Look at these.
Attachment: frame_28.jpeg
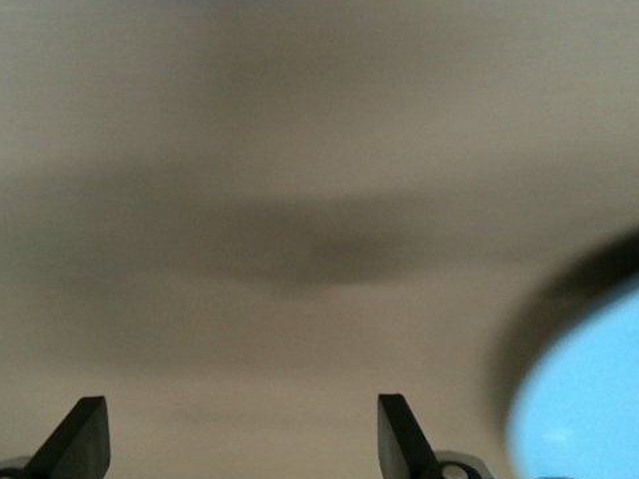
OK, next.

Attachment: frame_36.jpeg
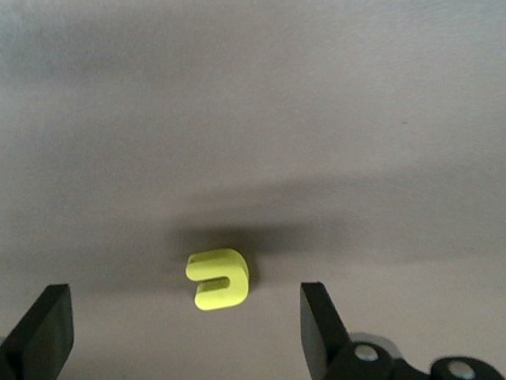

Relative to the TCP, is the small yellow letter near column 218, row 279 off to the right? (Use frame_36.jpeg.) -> yes
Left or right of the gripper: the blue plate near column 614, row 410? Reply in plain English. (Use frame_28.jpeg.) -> Right, that's it.
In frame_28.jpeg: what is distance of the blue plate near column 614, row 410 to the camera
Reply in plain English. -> Its depth is about 22.6 centimetres.
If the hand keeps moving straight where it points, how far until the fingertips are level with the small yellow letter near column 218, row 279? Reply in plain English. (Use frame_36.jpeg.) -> 3.4 centimetres along the approach axis.
